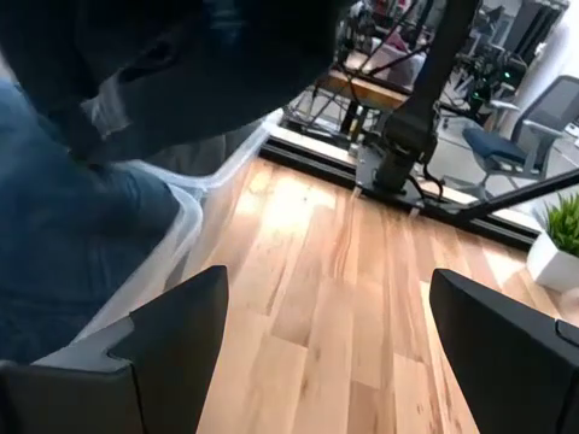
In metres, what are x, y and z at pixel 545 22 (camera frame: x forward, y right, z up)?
(4.533, 3.056, 2.324)

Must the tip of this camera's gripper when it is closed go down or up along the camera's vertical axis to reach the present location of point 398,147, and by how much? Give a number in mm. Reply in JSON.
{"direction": "up", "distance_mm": 138}

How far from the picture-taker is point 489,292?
0.089 m

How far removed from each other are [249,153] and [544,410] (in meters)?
0.303

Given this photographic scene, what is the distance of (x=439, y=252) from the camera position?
60.4cm

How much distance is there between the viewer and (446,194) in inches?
31.41

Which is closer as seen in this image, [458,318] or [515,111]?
[458,318]

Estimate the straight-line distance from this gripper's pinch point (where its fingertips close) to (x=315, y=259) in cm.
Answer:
38.8

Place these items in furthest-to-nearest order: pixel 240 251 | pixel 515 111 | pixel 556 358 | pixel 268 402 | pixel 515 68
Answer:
pixel 515 111, pixel 515 68, pixel 240 251, pixel 268 402, pixel 556 358

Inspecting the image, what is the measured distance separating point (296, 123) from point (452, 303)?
9.194ft

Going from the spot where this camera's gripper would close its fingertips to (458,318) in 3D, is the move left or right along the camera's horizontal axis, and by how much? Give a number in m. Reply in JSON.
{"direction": "right", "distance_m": 0.027}

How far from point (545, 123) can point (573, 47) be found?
252.0 cm

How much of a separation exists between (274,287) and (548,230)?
45.7 centimetres

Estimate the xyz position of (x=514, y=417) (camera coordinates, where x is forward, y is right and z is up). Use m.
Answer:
(0.072, 0.043, -0.038)

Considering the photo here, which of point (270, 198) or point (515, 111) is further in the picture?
point (515, 111)

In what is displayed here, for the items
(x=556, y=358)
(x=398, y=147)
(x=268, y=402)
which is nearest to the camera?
(x=556, y=358)

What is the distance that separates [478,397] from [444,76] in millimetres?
578

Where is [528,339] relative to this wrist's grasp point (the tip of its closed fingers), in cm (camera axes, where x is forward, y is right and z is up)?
(-4.1, 2.9, -0.2)

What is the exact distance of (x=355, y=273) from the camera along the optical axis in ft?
1.629

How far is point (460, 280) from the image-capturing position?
0.097m

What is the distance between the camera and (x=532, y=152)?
2.834 metres

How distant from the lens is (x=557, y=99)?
2.885 metres

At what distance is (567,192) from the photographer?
0.634m

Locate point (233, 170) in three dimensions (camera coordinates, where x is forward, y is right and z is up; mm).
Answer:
(306, -43, 36)

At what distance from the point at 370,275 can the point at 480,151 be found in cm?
289.4

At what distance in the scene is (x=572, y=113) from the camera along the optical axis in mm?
2816

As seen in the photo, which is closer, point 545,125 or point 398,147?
point 398,147
